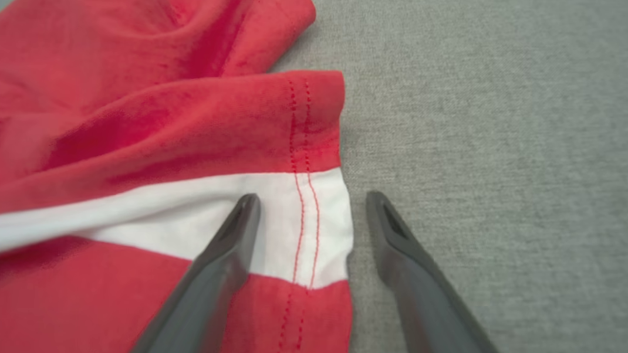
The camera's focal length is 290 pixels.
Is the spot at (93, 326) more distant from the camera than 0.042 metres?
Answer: Yes.
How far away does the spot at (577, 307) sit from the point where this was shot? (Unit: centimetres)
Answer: Roughly 7.9 centimetres.
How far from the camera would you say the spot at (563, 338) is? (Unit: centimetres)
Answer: Roughly 7.6 centimetres.
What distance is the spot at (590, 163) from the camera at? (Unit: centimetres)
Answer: Roughly 9.9 centimetres.
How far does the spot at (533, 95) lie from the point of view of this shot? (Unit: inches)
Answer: Roughly 4.6 inches.
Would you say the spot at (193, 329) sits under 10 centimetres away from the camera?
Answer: Yes.
